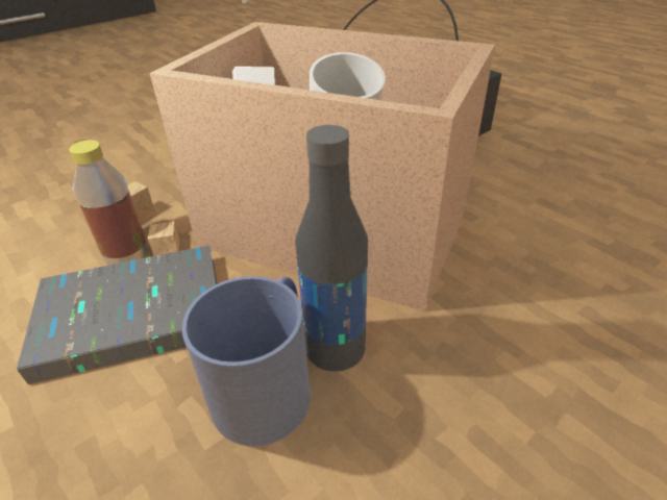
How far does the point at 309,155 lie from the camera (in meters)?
0.333

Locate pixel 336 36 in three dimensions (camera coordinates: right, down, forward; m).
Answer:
(0.003, -0.253, 0.561)

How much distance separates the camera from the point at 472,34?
128.7 cm

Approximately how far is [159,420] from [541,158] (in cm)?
66.2

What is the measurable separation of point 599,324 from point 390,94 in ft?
1.142

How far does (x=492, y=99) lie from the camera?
792 mm

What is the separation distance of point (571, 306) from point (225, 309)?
1.194ft

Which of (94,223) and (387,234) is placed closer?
(387,234)

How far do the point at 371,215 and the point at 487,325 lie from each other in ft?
0.557

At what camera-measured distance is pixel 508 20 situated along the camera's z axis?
54.72 inches

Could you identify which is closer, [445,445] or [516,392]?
[445,445]

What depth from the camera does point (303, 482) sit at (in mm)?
373

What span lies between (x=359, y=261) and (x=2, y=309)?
0.422m

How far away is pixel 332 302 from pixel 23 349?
1.005 feet

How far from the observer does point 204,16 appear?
4.993 feet

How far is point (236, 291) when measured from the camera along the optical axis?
401mm

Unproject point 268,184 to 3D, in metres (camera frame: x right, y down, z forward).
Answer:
(-0.068, -0.068, 0.492)

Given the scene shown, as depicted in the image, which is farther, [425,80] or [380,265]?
[425,80]

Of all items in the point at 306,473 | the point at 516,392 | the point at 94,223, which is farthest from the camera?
the point at 94,223

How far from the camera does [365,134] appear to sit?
41.0cm

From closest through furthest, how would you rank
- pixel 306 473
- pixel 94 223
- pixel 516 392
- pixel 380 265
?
pixel 306 473, pixel 516 392, pixel 380 265, pixel 94 223

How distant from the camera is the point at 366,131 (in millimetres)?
408

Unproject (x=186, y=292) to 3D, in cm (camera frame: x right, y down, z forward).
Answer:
(-15.8, 4.5, 50.8)
